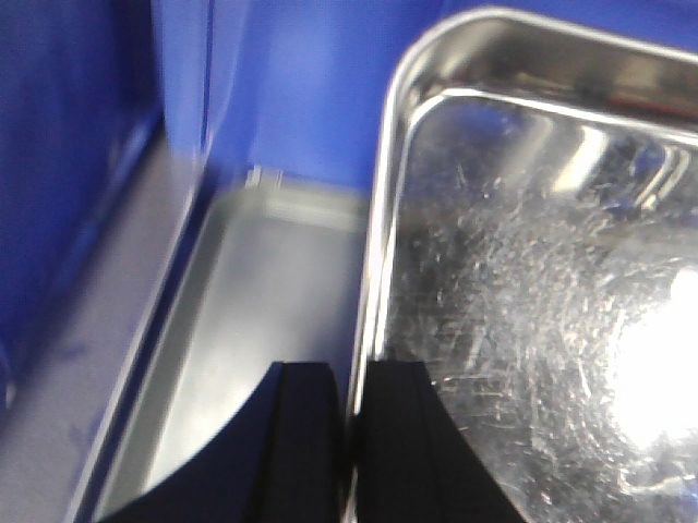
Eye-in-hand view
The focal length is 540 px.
### Find the distance between the surface at x=591, y=473 and the camera. Measure in m.
0.149 metres

### From where this photo was taken, how far away is the surface at x=212, y=268, in m?
0.298 metres

### How far do you reckon the surface at x=591, y=473 is from the surface at x=476, y=299, in m?
0.057 metres

### Depth of the surface at x=647, y=140 minus depth of the surface at x=420, y=341, in m?
0.028 metres

### Where along the depth axis is the surface at x=552, y=149, counting from the camera, in m?
0.161 metres

